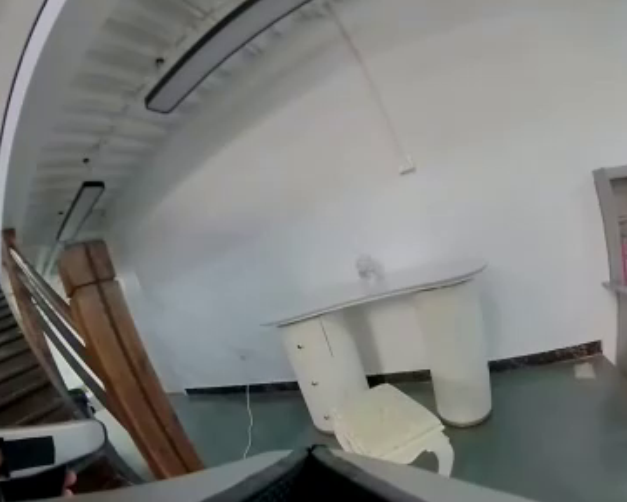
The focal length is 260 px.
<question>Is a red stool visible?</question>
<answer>No</answer>
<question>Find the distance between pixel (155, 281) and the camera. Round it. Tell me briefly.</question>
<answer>The depth is 2.7 m.</answer>
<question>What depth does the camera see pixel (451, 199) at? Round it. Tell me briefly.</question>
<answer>I'd say 1.4 m.</answer>
